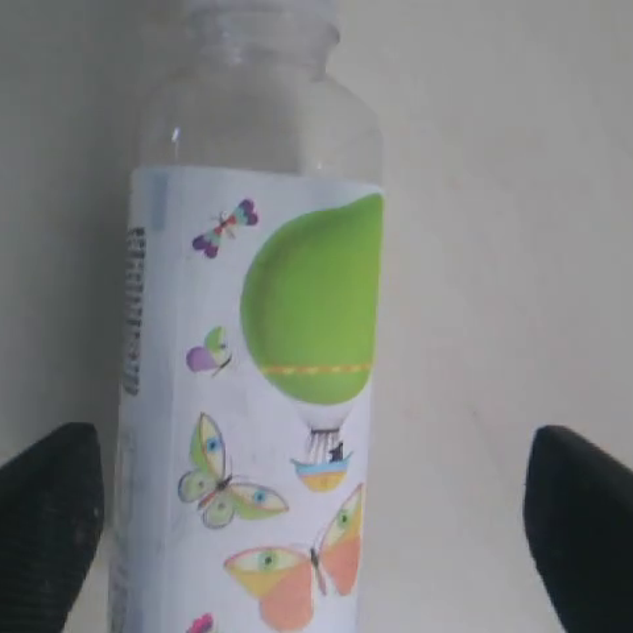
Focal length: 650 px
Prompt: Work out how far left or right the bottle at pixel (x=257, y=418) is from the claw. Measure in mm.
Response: Left: 11 mm

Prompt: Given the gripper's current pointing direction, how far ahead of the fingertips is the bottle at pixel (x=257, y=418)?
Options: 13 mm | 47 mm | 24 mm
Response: 24 mm

